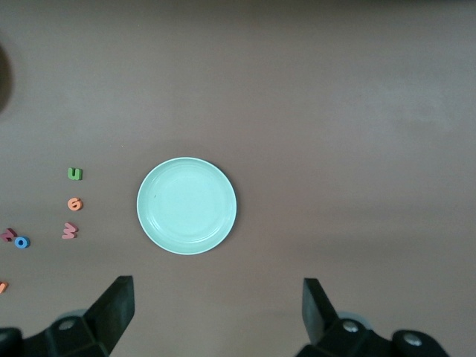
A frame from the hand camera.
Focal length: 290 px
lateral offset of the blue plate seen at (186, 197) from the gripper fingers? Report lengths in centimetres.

Left: 9.5 cm

